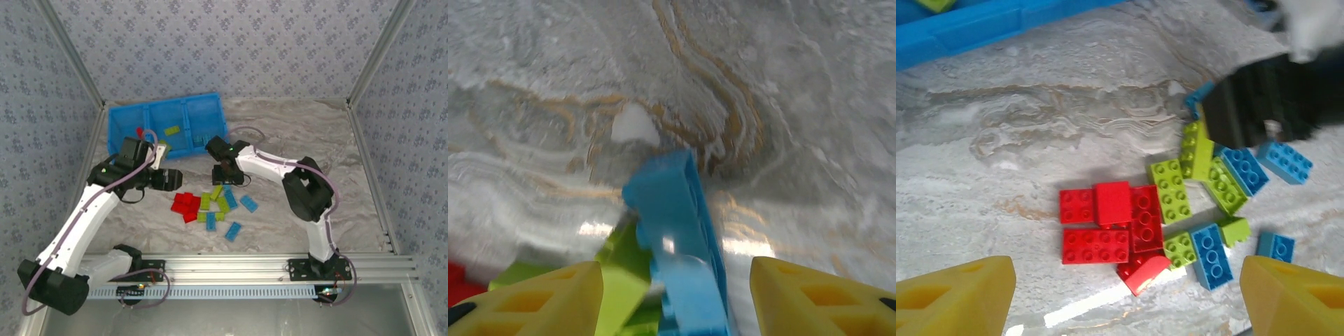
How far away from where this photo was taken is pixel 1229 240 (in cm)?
28.5

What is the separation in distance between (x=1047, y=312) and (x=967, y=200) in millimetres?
130

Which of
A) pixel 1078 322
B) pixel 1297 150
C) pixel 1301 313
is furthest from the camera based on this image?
pixel 1297 150

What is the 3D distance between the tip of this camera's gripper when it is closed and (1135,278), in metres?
0.18

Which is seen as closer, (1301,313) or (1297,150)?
(1301,313)

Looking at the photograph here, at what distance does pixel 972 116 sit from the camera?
0.853 ft

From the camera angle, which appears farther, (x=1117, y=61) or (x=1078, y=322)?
(x=1117, y=61)

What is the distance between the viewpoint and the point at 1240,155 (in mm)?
308

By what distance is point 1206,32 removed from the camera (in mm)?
336

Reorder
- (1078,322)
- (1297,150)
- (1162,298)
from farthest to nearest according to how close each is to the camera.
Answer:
(1297,150)
(1162,298)
(1078,322)

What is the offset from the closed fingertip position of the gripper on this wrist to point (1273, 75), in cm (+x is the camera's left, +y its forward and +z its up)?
(-10.0, 9.0, 9.8)

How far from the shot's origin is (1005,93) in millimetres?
269

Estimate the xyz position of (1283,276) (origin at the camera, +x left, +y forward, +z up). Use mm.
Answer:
(-43, 74, -29)

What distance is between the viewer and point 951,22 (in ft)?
0.69

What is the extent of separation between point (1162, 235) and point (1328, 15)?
0.23 meters

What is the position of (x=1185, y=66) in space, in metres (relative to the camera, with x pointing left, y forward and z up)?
(-0.073, 0.324, 0.121)

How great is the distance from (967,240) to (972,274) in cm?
20.6

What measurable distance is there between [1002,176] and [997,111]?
63mm

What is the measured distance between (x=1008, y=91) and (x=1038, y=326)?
228 mm

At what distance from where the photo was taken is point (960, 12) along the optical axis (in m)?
0.21

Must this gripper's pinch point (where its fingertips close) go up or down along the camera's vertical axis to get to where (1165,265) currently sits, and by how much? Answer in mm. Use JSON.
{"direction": "down", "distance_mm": 59}

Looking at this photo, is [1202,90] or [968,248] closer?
[968,248]

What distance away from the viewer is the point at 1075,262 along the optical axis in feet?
0.84

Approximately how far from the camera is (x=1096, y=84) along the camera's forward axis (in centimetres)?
29.4

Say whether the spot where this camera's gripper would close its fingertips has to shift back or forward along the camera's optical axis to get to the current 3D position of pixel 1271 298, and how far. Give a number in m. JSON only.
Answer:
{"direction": "back", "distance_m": 0.018}

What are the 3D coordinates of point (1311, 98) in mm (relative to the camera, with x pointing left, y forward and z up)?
(-127, 184, 47)

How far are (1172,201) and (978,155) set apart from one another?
194mm
